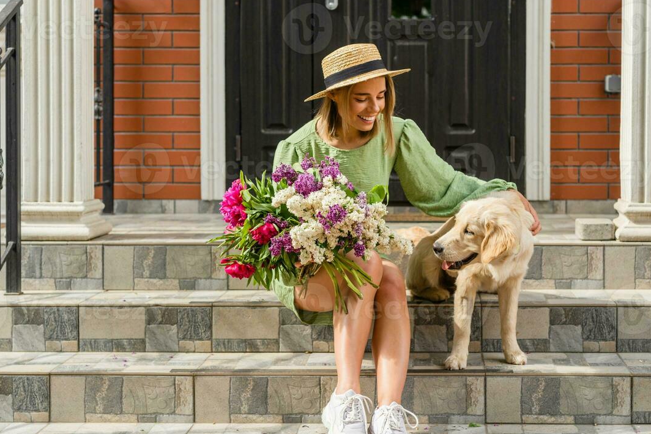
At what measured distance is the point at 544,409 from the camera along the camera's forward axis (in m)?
3.03

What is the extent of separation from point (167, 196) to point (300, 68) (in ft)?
3.39

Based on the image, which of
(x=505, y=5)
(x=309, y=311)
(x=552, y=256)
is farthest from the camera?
(x=505, y=5)

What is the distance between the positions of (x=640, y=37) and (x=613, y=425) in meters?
1.60

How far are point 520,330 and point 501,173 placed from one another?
1.66 m

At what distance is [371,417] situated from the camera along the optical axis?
9.87ft

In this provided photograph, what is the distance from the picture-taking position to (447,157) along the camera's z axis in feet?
15.8

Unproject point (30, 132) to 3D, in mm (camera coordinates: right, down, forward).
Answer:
(-1250, -359, 3816)

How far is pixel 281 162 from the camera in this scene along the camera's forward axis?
3.04 m

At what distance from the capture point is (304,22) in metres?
4.79

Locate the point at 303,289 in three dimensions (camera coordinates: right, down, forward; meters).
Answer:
(-0.07, 0.23, 2.91)

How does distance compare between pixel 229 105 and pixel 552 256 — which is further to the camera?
pixel 229 105

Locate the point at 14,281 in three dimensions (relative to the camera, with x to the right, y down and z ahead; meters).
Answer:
(-1.24, 0.26, 3.62)

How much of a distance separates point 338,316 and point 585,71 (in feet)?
8.59

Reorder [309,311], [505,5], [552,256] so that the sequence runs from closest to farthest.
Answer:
[309,311] → [552,256] → [505,5]

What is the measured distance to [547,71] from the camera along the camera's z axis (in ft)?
15.7

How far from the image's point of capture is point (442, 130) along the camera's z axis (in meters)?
4.79

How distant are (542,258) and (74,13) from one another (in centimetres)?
219

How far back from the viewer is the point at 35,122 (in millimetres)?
3816

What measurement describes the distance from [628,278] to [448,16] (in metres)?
1.85

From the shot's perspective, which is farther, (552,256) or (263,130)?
(263,130)

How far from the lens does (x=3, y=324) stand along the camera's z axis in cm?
344

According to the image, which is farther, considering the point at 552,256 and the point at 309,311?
the point at 552,256
